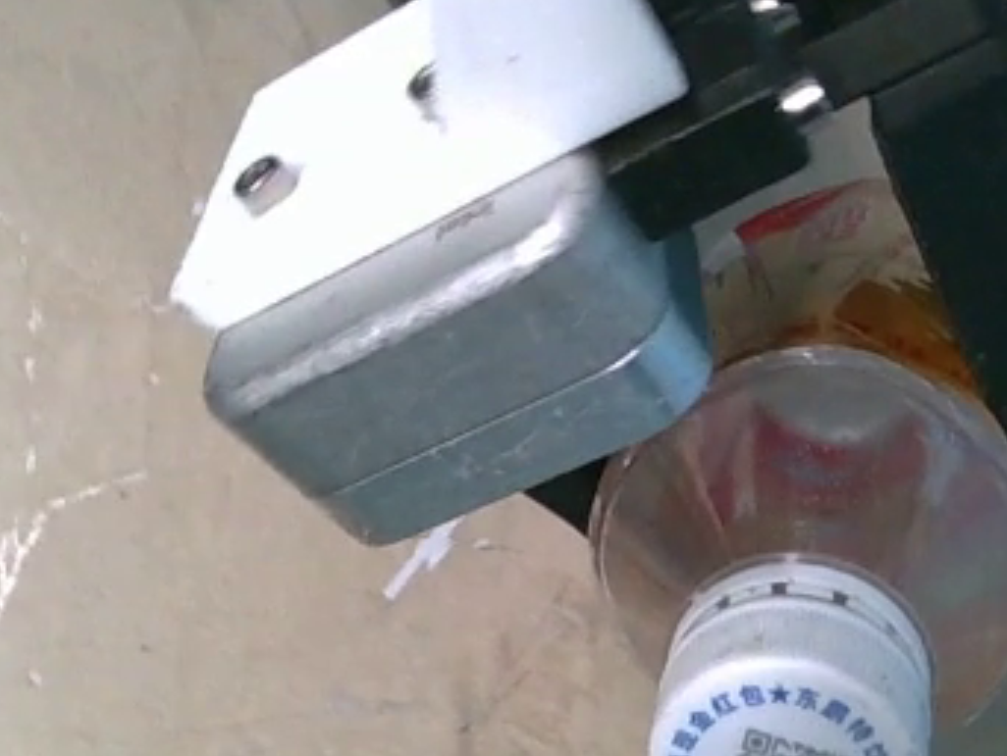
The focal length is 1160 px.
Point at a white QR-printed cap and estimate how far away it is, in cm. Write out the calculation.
Pixel: (790, 730)
Endpoints: (656, 700), (929, 746)
Size in pixels = sqrt((929 - 656)^2 + (746 - 700)^2) = 277 px
Physical size ≈ 2.8 cm
Depth = focal length * physical size / size in pixels = 1160 * 2.8 / 277 = 11.7 cm
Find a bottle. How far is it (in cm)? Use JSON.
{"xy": [817, 554], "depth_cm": 13.3}
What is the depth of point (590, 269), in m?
0.093
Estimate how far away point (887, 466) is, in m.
0.149
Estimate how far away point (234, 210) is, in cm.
11.0
